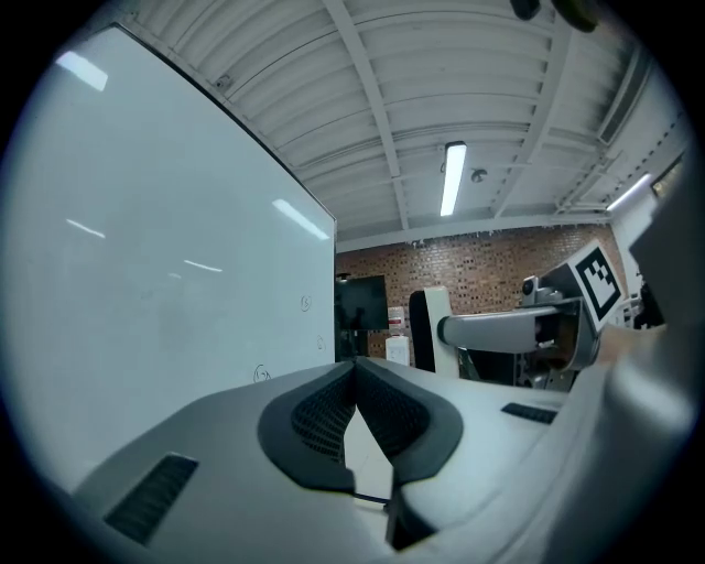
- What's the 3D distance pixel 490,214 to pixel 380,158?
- Roughly 161 cm.
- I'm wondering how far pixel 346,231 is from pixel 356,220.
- Roughly 27 cm.
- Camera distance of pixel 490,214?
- Roughly 168 cm.
